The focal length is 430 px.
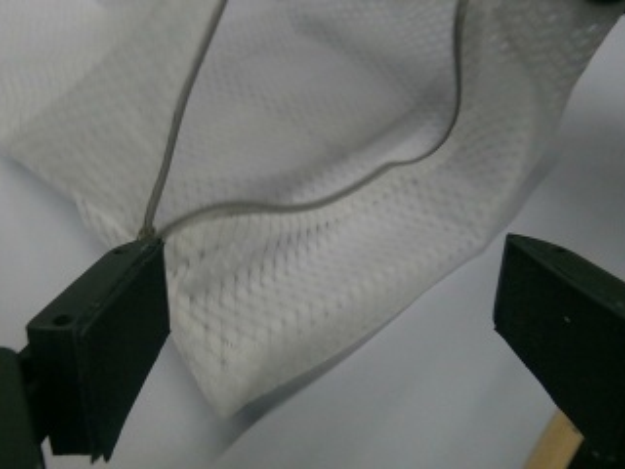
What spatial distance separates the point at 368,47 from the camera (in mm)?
296

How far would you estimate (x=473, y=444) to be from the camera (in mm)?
141

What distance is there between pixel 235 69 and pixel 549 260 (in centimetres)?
23.9

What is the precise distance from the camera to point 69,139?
212 mm

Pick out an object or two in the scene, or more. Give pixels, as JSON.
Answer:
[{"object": "mesh bag", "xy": [333, 196]}]

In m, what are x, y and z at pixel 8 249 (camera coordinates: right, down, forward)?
(-0.132, 0.006, 0.175)

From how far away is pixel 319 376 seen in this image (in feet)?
0.497

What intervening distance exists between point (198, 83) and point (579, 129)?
0.748 feet

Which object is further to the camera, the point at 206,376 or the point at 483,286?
the point at 483,286

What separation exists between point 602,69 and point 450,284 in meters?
0.225

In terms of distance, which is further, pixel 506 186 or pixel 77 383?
pixel 506 186

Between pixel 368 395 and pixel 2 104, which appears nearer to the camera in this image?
pixel 368 395

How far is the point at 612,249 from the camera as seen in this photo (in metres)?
0.199

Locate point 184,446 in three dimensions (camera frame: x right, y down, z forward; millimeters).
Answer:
(-42, 68, 134)

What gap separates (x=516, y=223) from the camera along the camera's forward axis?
0.671ft

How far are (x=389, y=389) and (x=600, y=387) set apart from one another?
0.088 meters

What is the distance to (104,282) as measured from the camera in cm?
7.5

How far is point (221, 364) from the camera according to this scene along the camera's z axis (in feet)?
0.496
